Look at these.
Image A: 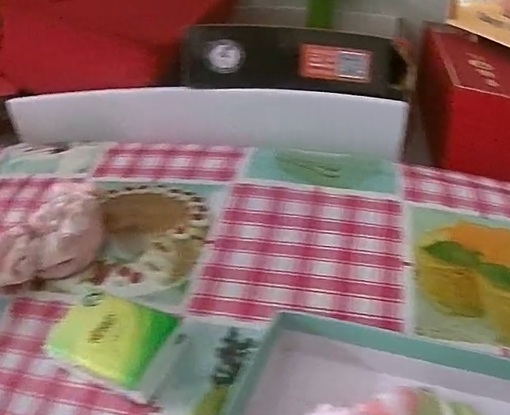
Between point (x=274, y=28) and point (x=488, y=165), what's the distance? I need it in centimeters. Roughly 23.1 cm.
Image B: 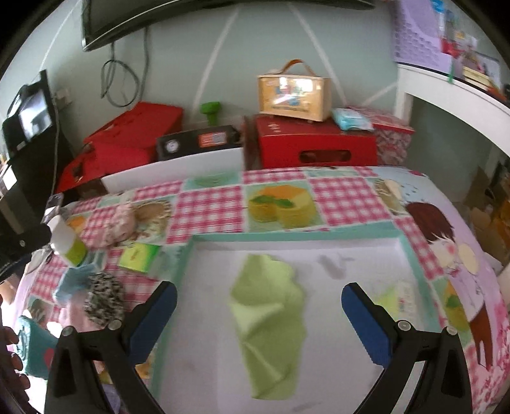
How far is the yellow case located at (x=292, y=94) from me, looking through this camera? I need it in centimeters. Roughly 49.1 cm.
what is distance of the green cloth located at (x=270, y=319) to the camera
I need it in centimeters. Maybe 15.9 cm.
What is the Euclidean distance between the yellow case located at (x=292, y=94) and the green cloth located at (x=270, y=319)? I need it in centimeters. roughly 54.5 cm
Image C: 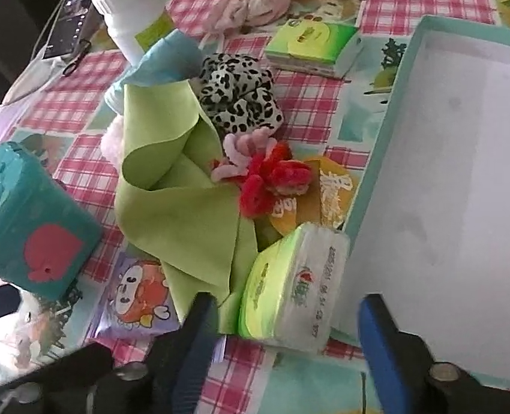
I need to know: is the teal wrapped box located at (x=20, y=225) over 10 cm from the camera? yes
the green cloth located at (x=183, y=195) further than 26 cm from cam no
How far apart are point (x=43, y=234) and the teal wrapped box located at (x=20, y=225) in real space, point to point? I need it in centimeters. About 2.0 cm apart.
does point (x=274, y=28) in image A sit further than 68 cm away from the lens no
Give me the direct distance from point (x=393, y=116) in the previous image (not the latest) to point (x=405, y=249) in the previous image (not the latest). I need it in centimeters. Roughly 63.8 cm in a straight line.
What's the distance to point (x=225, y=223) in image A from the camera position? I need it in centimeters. Looks like 33.1 cm.
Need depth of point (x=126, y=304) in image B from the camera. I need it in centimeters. It's 19.8 cm away.
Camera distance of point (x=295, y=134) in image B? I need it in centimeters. I'd say 45.4 cm.
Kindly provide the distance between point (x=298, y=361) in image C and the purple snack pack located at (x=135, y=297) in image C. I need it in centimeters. The distance is about 9.7 cm.
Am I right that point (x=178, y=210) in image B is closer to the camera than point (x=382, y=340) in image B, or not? no
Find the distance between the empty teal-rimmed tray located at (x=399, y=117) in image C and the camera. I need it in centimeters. The depth is 21.4 cm.
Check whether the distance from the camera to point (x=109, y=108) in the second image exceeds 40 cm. yes
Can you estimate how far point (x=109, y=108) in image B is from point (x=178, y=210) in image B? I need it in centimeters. Somewhere around 63.7 cm.
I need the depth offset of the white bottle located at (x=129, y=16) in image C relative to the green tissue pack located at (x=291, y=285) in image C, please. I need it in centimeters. The white bottle located at (x=129, y=16) in image C is 15.1 cm farther back.
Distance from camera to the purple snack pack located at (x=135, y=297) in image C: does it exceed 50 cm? no
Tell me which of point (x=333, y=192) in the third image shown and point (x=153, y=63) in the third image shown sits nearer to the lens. Point (x=333, y=192) in the third image shown is in front.
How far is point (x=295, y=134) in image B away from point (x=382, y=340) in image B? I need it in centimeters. That's roughly 46.5 cm.
